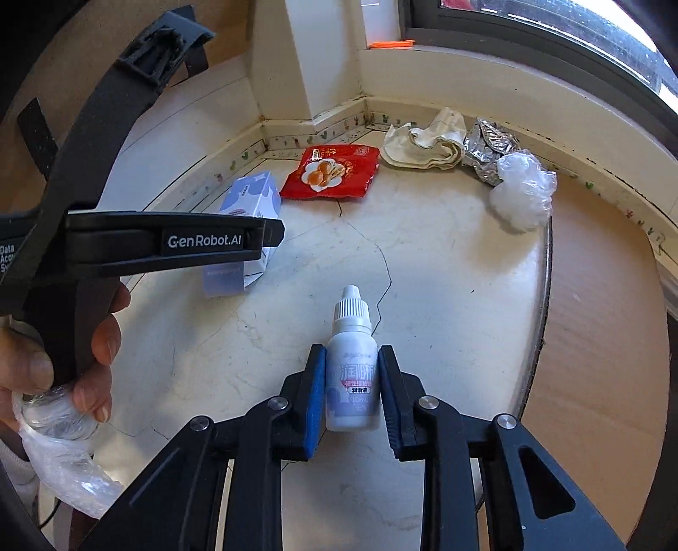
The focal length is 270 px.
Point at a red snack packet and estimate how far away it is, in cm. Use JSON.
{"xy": [333, 171], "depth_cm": 20.9}
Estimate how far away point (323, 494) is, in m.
0.101
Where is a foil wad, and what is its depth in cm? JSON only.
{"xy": [487, 148], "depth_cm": 18.1}
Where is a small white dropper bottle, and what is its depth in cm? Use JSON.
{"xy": [351, 381], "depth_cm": 10.2}
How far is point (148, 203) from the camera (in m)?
0.202
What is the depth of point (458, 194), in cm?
19.4
